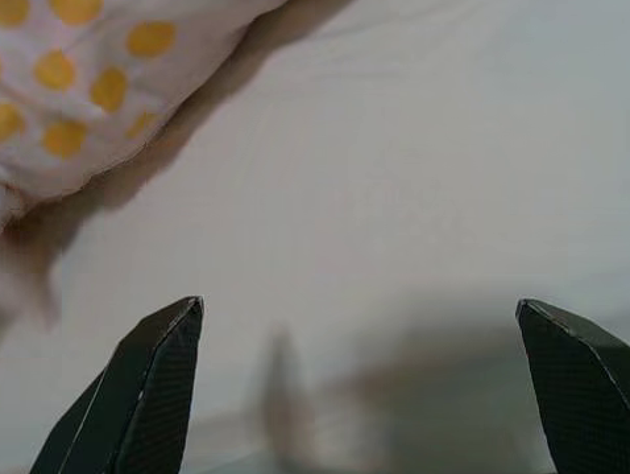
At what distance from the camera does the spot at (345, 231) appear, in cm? 19.1 cm
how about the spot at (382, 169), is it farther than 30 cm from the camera no
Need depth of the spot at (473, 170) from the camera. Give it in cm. 17.9 cm
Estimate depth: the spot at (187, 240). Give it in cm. 21.6 cm
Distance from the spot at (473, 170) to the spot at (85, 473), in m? 0.149 m
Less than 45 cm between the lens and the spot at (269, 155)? yes
